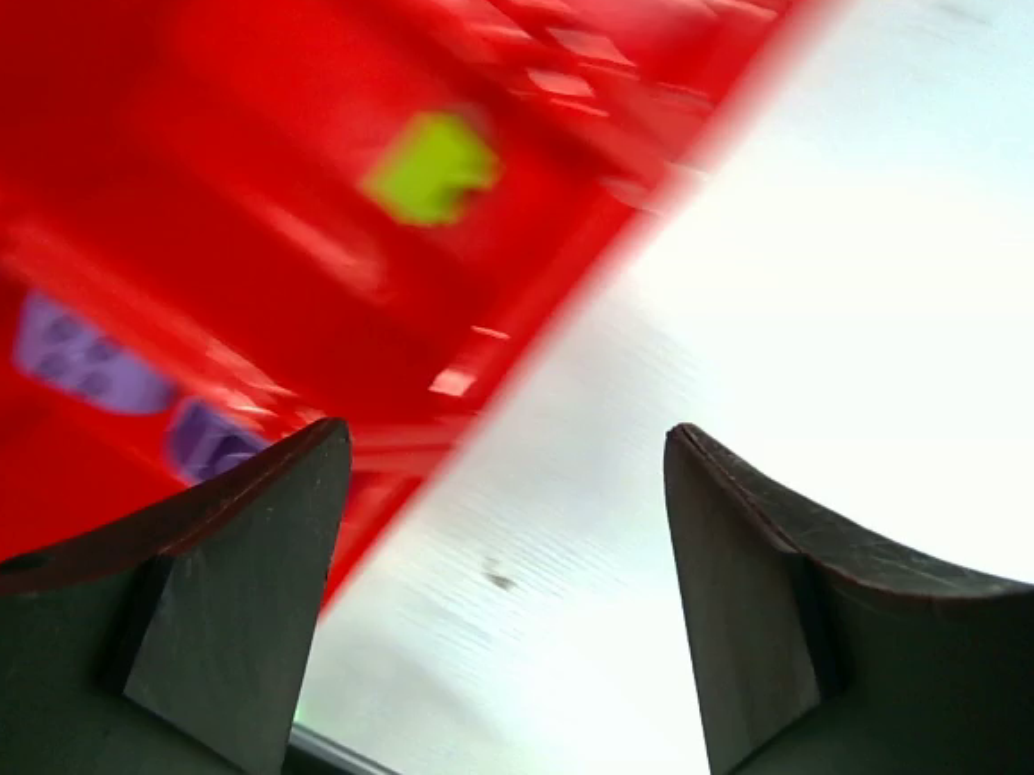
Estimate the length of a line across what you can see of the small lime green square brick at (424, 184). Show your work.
Actual size ≈ 4.0 cm
Edge pixels: (397, 217), (472, 129)
Size in pixels = √((472 - 397)² + (217 - 129)²) = 116 px
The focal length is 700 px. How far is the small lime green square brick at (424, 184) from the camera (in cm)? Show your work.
Depth = focal length · actual size / size in pixels = 700 · 4.0 / 116 = 24.1 cm
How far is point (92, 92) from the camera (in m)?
0.222
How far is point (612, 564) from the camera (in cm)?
30.3
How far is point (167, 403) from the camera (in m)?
0.276
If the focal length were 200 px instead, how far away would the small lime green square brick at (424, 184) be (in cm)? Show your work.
Depth = focal length · actual size / size in pixels = 200 · 4.0 / 116 = 6.9 cm
